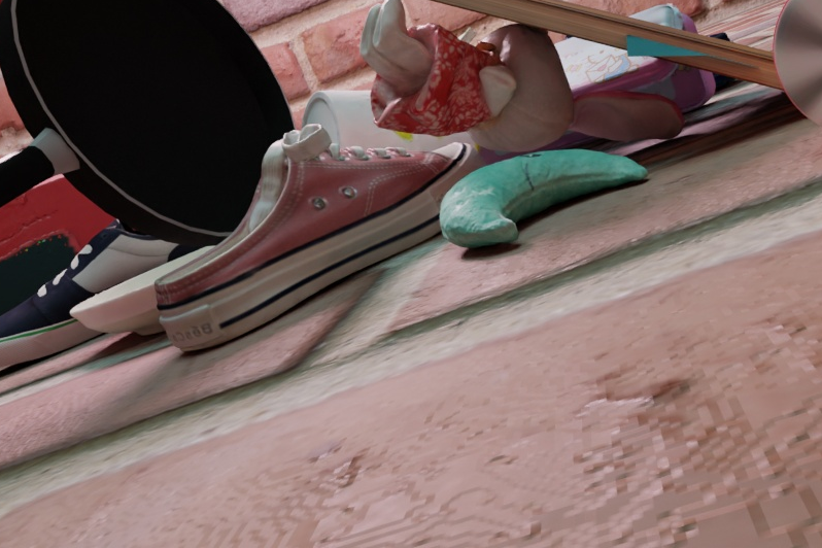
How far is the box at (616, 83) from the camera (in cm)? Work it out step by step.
Opposite edges: (539, 149), (716, 85)
Real size across the line of sight ≈ 14.3 cm
Apparent size = √((716 - 539)² + (149 - 85)²) = 188 px
Focal length ≈ 950 px
Distance = focal length × real size / apparent size = 950 × 14.3 / 188 = 72.3 cm
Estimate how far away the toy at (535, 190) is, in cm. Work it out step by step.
Opposite edges: (449, 241), (628, 157)
Real size across the line of sight ≈ 9.9 cm
Apparent size = √((628 - 449)² + (241 - 157)²) = 198 px
Distance = focal length × real size / apparent size = 950 × 9.9 / 198 = 47.5 cm
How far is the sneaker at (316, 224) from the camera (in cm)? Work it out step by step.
Opposite edges: (159, 316), (477, 150)
Real size across the line of sight ≈ 20.9 cm
Apparent size = √((477 - 159)² + (316 - 150)²) = 359 px
Distance = focal length × real size / apparent size = 950 × 20.9 / 359 = 55.3 cm
